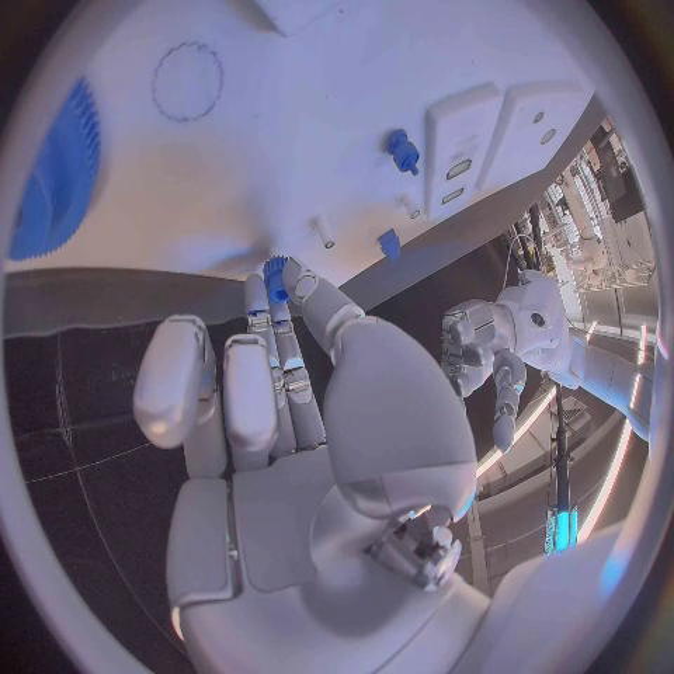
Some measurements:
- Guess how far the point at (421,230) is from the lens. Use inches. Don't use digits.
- Nine inches
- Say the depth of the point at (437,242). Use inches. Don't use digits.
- Eleven inches
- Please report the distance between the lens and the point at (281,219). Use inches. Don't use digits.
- Four inches
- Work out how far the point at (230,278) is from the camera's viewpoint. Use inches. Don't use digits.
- Six inches
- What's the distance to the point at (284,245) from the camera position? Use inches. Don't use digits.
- Five inches
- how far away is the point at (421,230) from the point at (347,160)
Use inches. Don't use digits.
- Seven inches
